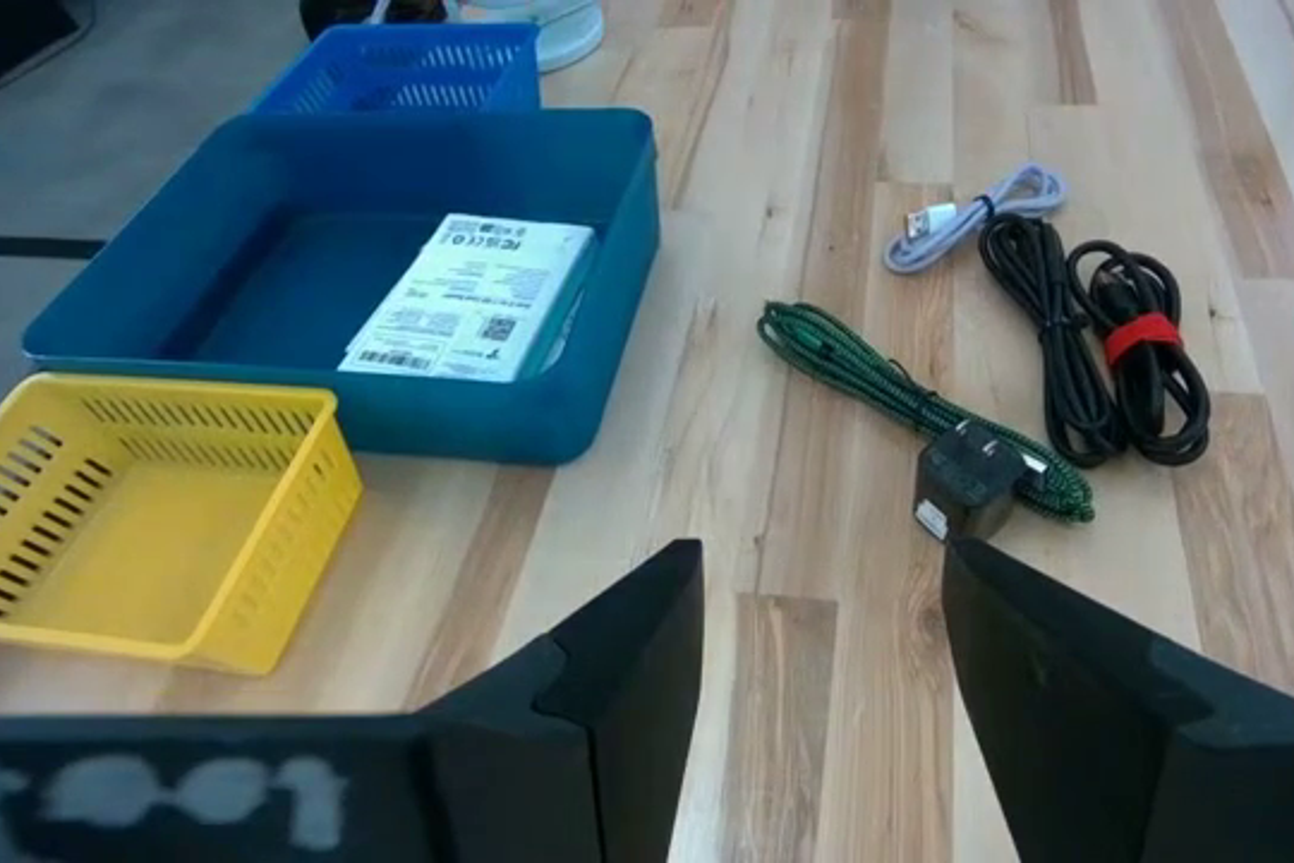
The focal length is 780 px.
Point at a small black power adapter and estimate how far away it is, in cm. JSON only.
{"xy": [976, 468], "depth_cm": 28.6}
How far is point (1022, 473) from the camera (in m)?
0.286
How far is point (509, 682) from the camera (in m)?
0.066
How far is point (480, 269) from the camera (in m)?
0.380
